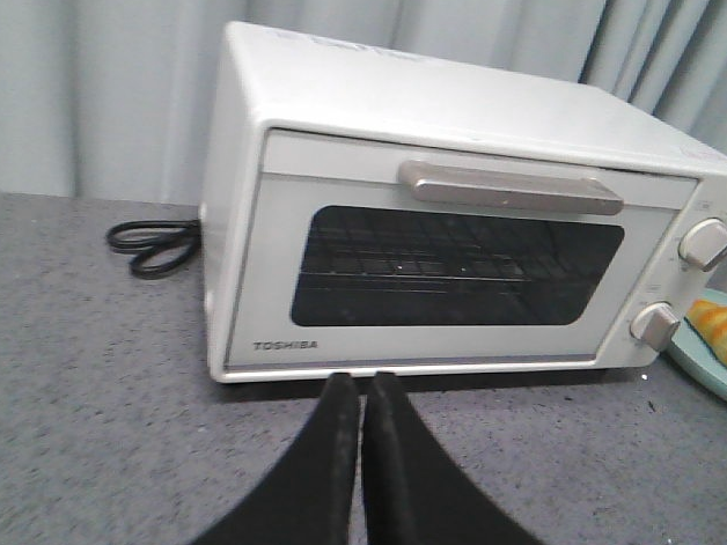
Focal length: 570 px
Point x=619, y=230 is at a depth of 0.38 meters.
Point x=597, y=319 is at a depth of 0.43 meters.
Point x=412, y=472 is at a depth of 0.08 meters.
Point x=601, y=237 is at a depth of 0.38 meters.
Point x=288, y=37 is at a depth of 0.41 meters.
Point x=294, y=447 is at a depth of 0.08 meters.
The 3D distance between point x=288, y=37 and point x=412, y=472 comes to 0.39 meters.
